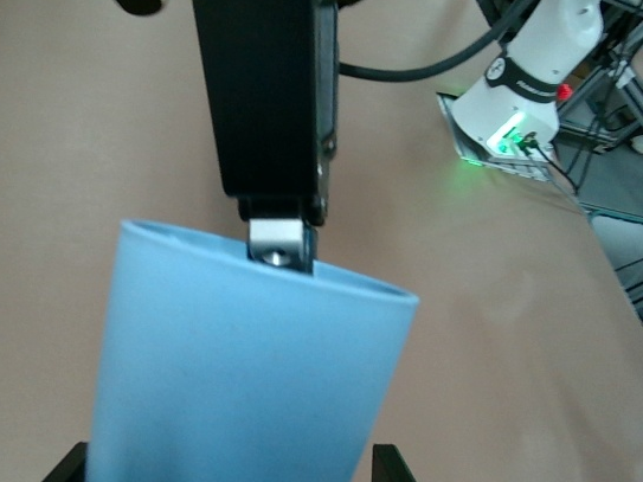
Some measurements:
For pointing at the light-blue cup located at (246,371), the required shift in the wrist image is up.
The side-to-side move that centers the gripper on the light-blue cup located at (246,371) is 0.005 m to the right.
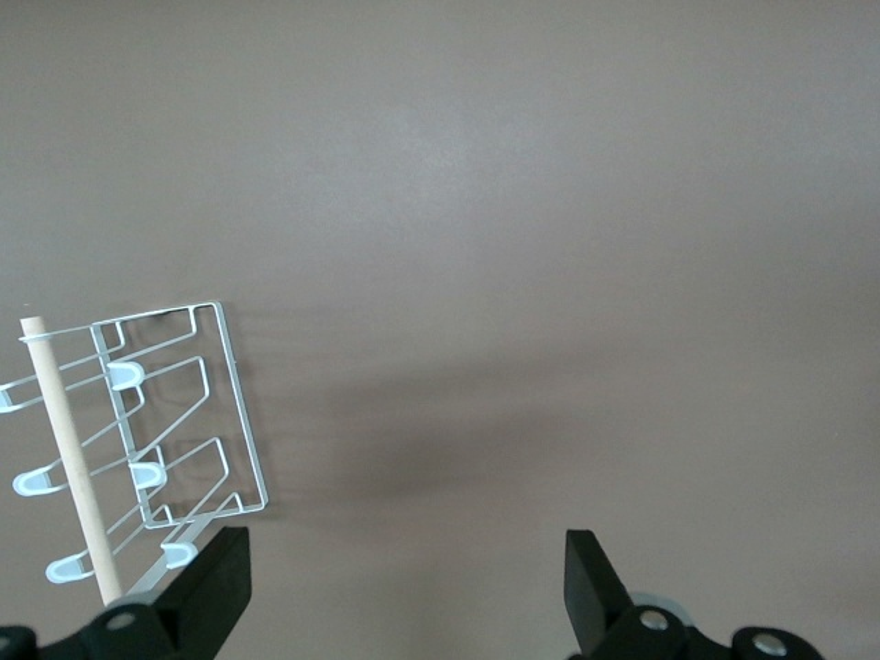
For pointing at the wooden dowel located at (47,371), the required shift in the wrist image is up.
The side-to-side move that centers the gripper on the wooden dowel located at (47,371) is 0.267 m to the left.
